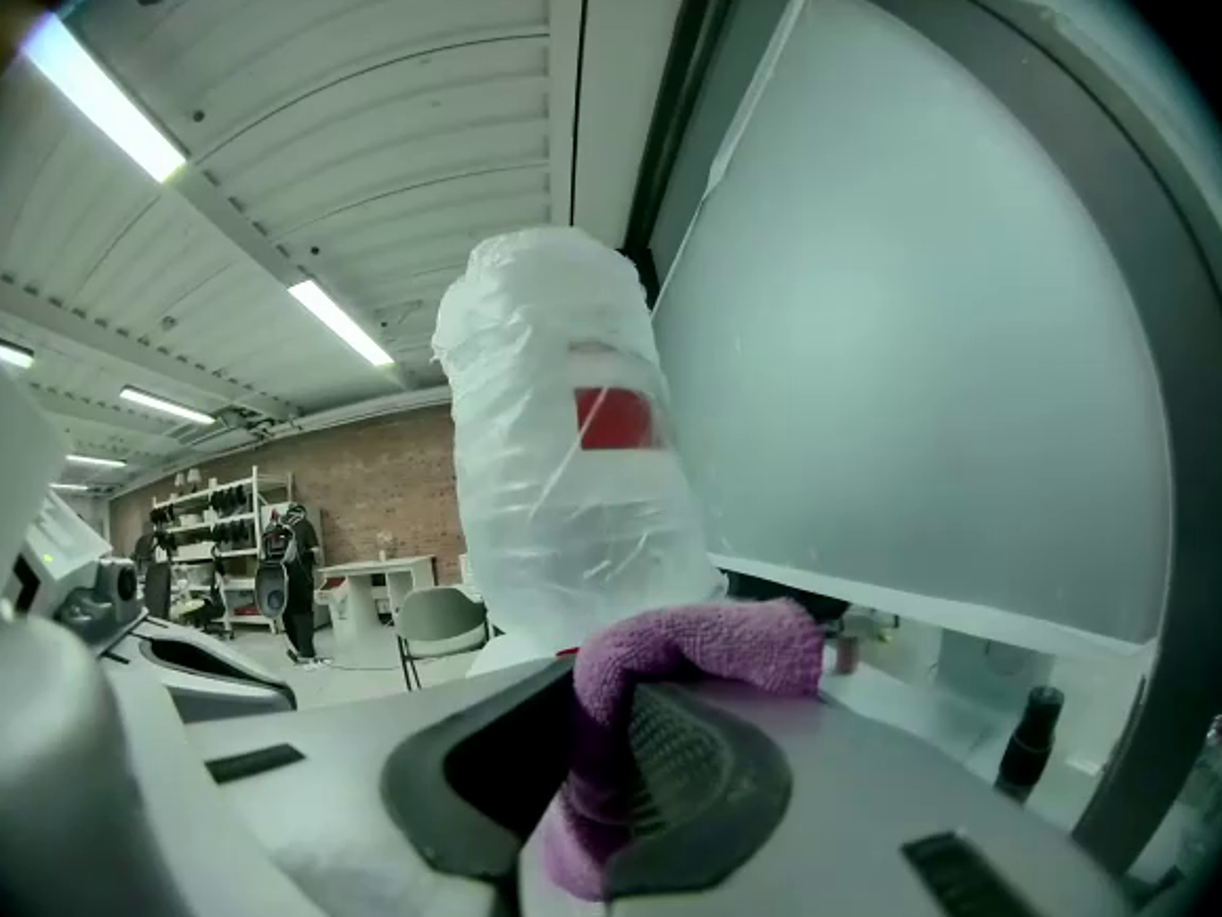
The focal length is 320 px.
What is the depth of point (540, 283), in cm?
25.5
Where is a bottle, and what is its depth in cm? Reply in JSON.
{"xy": [561, 475], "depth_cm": 25.5}
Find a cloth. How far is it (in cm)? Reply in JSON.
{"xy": [660, 646], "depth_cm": 8.3}
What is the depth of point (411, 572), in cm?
292.4
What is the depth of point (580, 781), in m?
0.09
